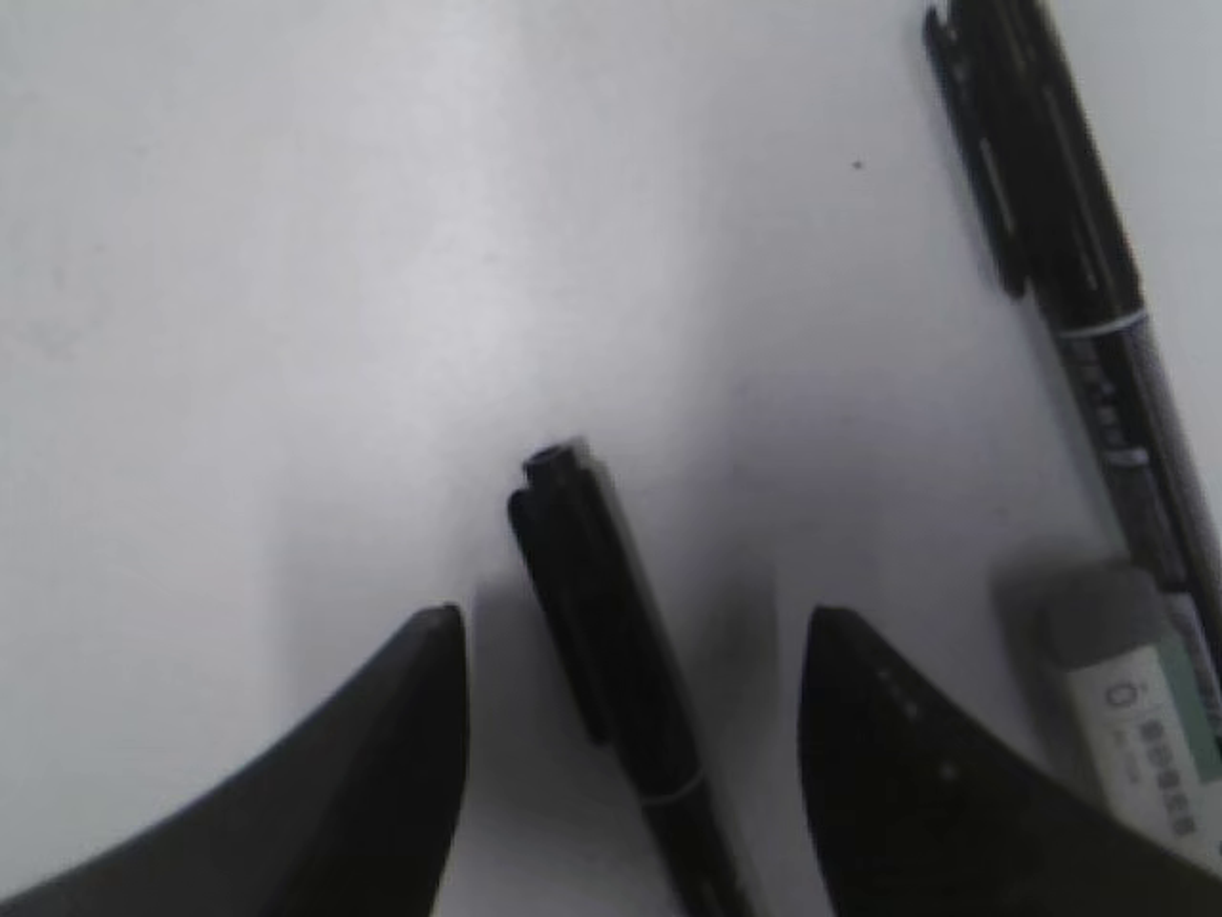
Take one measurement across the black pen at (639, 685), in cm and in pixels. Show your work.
True span ≈ 1.5 cm
Edges: (578, 708), (678, 671)
Apparent span = √((678 - 578)² + (708 - 671)²) = 107 px
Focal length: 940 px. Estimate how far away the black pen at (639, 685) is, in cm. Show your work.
Depth = focal length · true span / apparent span = 940 · 1.5 / 107 = 13.2 cm
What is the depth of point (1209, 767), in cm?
12.6
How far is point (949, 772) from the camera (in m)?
0.080
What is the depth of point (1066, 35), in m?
0.119
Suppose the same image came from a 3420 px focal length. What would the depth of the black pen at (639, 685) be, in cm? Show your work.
Depth = focal length · true span / apparent span = 3420 · 1.5 / 107 = 47.9 cm
